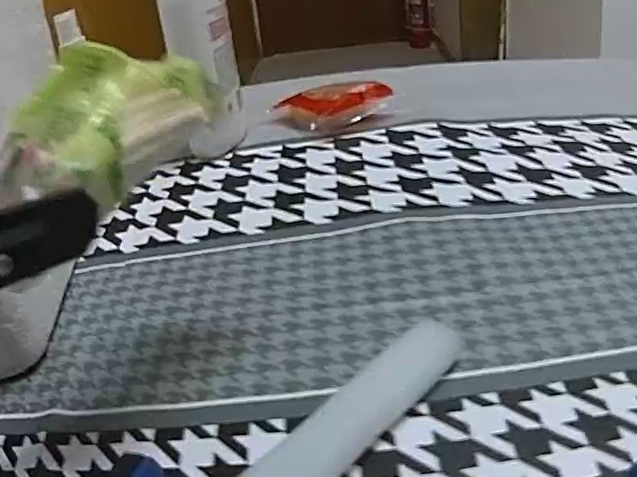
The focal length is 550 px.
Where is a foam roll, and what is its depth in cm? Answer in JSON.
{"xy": [338, 436], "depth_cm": 16.4}
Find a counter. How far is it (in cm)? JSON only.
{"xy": [571, 245], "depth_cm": 25.0}
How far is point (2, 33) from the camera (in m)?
0.189
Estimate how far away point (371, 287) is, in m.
0.236
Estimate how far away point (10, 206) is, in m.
0.109
